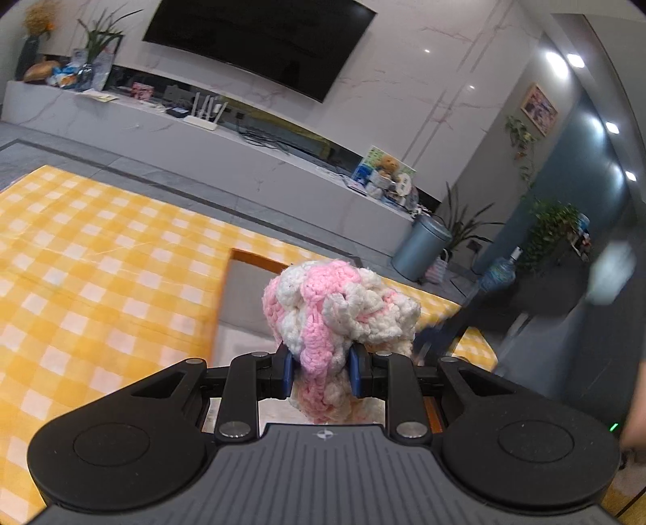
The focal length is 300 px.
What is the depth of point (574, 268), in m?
2.318
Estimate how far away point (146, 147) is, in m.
1.326
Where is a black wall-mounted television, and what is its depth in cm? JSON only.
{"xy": [299, 44], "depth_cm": 126.8}
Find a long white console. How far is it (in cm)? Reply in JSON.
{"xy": [274, 179], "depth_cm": 157.0}
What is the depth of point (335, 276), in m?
0.120
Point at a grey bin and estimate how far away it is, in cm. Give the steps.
Position in the image: (427, 239)
Edges: (406, 239), (435, 259)
Apparent span = √((435 − 406)² + (259 − 239)²) = 35 px
Actual span ≈ 21.8 cm
Depth = focal length × actual span ÷ apparent span = 300 × 21.8 ÷ 35 = 186.9 cm
